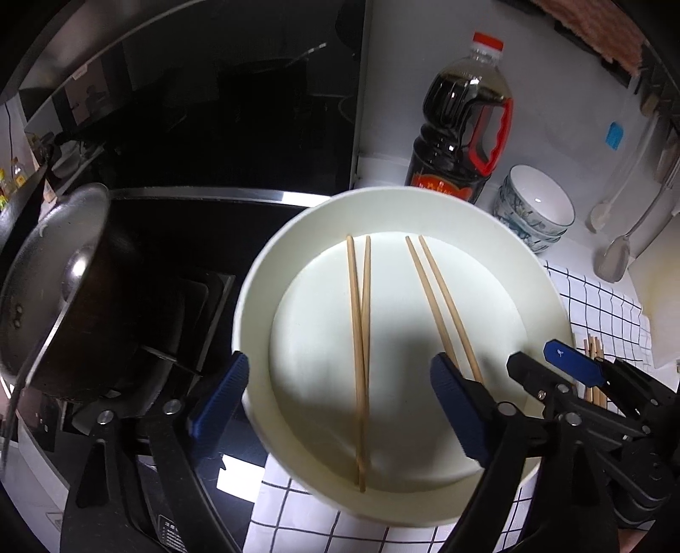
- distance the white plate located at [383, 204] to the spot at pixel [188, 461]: 0.259 metres
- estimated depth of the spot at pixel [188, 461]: 0.048 metres
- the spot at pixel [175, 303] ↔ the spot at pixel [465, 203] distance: 0.304 metres
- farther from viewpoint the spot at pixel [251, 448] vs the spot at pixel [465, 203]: the spot at pixel [465, 203]
